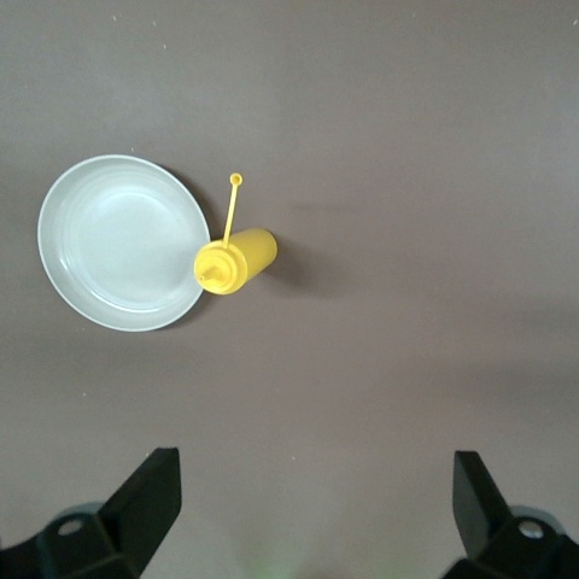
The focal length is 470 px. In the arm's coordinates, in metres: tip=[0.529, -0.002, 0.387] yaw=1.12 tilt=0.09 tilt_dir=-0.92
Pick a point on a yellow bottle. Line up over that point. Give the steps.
Yellow bottle: pixel (237, 262)
Going straight down, the gripper lands at: (352, 278)
Gap right in the image ≈ -0.093 m
Gap up in the image ≈ 0.038 m
Image right, in the arm's axes = (cos(yaw), sin(yaw)) = (cos(1.12), sin(1.12)) = (0.436, 0.900)
Image up, in the arm's axes = (-sin(yaw), cos(yaw)) = (-0.900, 0.436)
Move = gap right × image right + gap up × image up = -0.093 × (0.436, 0.900) + 0.038 × (-0.900, 0.436) = (-0.075, -0.067) m
New position = tip + move = (0.529, -0.002) + (-0.075, -0.067) = (0.454, -0.069) m
Length of the move = √((-0.075)² + (-0.067)²) = 0.101 m
Lined up before the move (within 0.02 m)? 0.101 ≥ 0.02, so no
